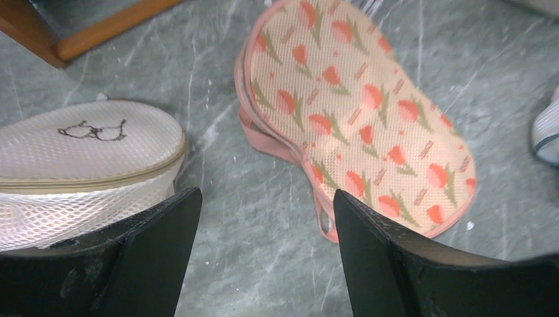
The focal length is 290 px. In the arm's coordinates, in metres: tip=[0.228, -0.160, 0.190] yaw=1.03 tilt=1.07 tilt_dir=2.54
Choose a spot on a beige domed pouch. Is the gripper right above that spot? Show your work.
Beige domed pouch: at (86, 142)
Going straight down, the gripper lands at: (255, 203)
Offset right in the image ≈ -0.151 m
Offset up in the image ≈ 0.048 m
Image right, in the arm's axes = (cos(yaw), sin(yaw)) = (cos(1.03), sin(1.03)) = (0.515, 0.857)
Image up, in the arm's axes = (-sin(yaw), cos(yaw)) = (-0.857, 0.515)
Move = offset right × image right + offset up × image up = -0.151 × (0.515, 0.857) + 0.048 × (-0.857, 0.515) = (-0.119, -0.105) m
New position = tip + move = (0.228, -0.160) + (-0.119, -0.105) = (0.109, -0.265) m
Length of the move = √((-0.119)² + (-0.105)²) = 0.159 m
Lined up (within 0.02 m)? 0.159 ≥ 0.02, so no
